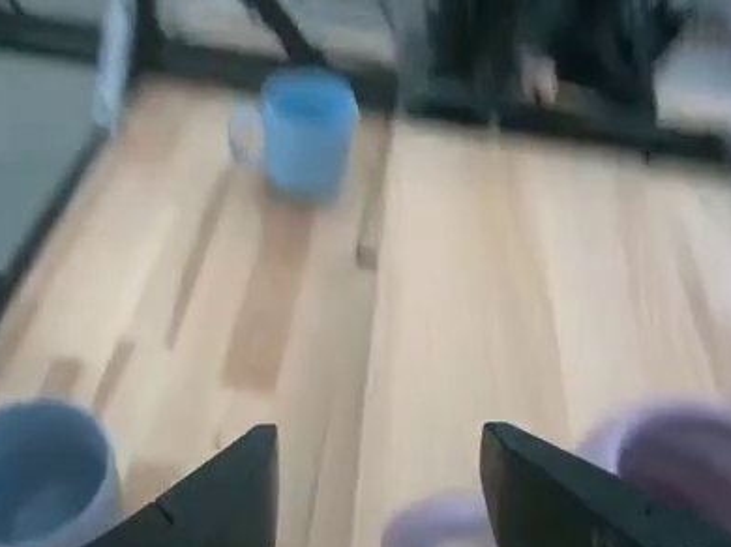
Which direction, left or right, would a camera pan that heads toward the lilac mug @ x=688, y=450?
Right.
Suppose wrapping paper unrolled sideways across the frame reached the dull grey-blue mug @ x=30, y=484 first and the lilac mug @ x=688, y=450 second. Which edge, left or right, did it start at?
Left.
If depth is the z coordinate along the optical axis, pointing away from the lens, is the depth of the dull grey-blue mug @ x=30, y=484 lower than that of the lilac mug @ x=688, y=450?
No.
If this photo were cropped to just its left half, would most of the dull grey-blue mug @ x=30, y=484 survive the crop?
Yes.
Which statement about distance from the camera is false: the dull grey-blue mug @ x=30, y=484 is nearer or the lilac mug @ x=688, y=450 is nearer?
The dull grey-blue mug is nearer.
